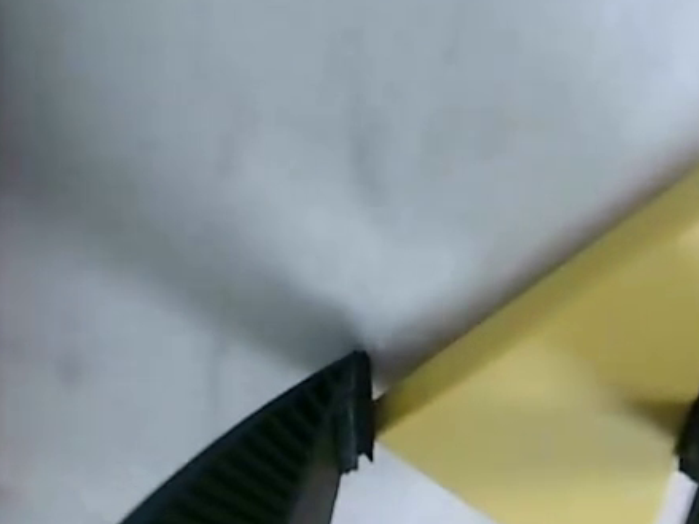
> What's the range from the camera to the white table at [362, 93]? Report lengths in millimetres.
Approximately 90 mm.
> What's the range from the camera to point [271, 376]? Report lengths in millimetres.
Approximately 123 mm.
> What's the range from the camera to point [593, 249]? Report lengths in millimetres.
Approximately 96 mm.
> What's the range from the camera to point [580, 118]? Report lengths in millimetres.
Approximately 86 mm.
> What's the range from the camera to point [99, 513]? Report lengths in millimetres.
Approximately 158 mm.
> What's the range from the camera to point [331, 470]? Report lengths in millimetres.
Approximately 110 mm.
